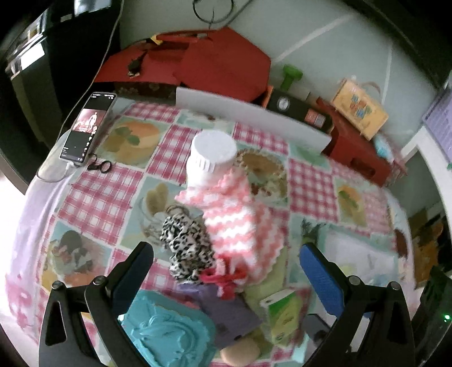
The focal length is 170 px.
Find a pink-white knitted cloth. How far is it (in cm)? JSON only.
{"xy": [242, 229], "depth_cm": 17.8}
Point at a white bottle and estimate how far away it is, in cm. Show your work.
Location: (214, 149)
Edge pixels: (190, 155), (232, 165)
Apparent span = sqrt((232 - 190)**2 + (165 - 155)**2) = 43 px
Actual span ~ 4.7 cm
Distance from the camera = focal length * actual span / apparent span = 170 * 4.7 / 43 = 18.6 cm
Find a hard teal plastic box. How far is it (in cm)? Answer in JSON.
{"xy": [171, 334], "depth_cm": 9.8}
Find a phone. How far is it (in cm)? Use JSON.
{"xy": [87, 126], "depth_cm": 23.8}
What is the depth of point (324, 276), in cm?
7.1
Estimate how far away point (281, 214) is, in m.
0.28
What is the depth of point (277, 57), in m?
0.46
